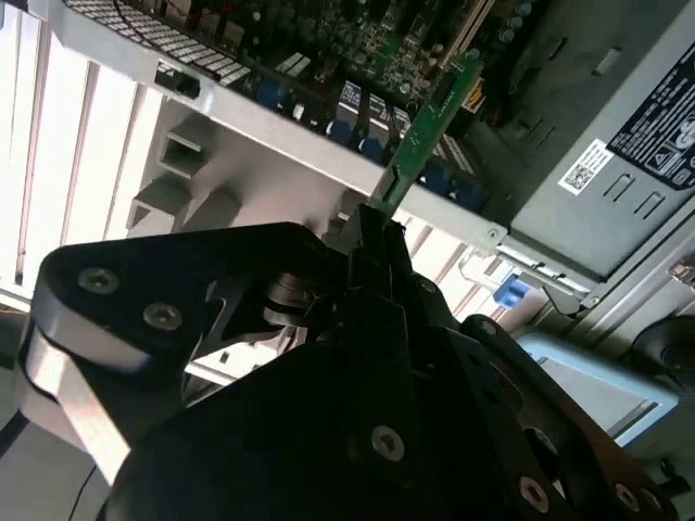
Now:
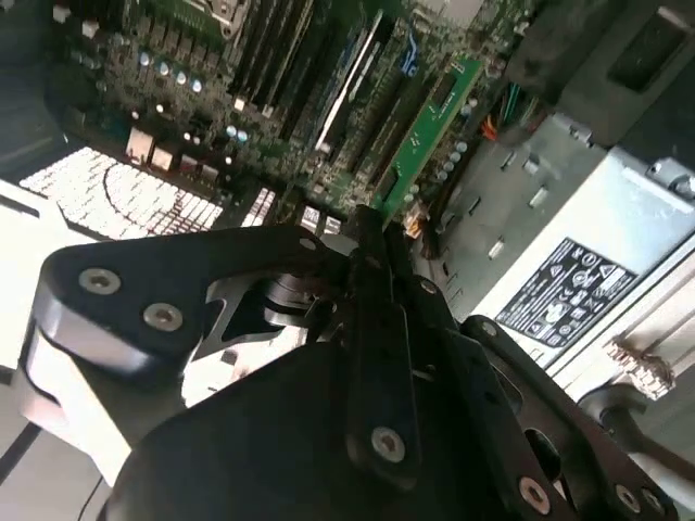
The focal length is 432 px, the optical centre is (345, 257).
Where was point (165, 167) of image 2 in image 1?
[182, 19]
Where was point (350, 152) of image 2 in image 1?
[399, 9]
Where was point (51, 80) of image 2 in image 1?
out of view
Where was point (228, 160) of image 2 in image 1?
[256, 15]
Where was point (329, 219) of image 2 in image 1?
[372, 98]
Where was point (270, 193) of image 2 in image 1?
[305, 58]
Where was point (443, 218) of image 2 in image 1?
[514, 77]
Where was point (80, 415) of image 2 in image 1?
on the gripper
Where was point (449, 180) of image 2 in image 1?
[516, 39]
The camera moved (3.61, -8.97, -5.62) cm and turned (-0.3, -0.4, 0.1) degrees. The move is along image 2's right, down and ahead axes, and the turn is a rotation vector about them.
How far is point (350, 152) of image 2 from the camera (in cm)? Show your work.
In image 1: (399, 9)
Lens distortion: small
Corrected for the turn = (399, 9) rotated by (0.3, 0.4, -0.1) degrees = (402, 6)
Parallax in y = 6 − 152 = -146 px
Pixels from centre = 6 − 257 = -251 px
Depth = (focal length × move down − pixels from centre × move ahead) / parallax = (432 × (-8.97) − (-251) × (-5.62)) / (-146) = (-3875.04 − 1410.62) / (-146) = -5285.66 / (-146) = 36.2 cm
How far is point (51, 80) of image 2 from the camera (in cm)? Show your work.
In image 1: out of view, so can't triangulate
Estimated depth ≈ 33.6 cm
